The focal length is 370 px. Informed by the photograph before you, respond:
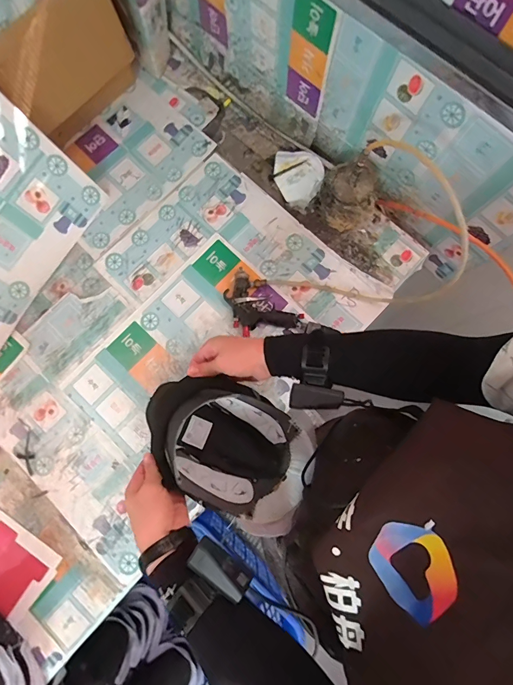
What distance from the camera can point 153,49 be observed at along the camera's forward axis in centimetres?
84.3

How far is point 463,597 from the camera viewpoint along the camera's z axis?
26.1 cm

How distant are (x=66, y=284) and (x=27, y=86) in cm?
38.5

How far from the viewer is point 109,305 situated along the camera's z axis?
814 mm

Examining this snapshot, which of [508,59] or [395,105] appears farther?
[395,105]

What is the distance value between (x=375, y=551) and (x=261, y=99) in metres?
0.923

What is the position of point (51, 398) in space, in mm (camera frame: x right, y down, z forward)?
(-434, 118, 783)

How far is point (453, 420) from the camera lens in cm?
30.9

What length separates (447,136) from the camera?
61.1 centimetres

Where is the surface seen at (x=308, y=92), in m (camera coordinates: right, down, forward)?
(0.107, -0.509, 0.753)

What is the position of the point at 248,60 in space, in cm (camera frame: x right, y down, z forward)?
(-1.7, -61.4, 80.5)

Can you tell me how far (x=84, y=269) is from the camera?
83.6cm

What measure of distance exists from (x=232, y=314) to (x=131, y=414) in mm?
301

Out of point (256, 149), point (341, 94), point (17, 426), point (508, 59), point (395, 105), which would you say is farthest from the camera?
point (256, 149)

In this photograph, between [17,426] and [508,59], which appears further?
[17,426]

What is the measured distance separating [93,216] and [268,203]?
40.5cm

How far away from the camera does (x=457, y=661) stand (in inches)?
9.58

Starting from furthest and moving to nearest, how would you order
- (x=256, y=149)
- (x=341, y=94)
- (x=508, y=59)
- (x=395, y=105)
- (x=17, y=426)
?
(x=256, y=149), (x=17, y=426), (x=341, y=94), (x=395, y=105), (x=508, y=59)

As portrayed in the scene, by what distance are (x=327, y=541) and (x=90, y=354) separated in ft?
2.086

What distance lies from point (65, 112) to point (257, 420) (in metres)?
0.806

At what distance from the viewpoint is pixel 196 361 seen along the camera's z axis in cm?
55.1

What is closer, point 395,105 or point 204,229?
point 395,105

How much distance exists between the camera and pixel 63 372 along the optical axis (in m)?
0.792
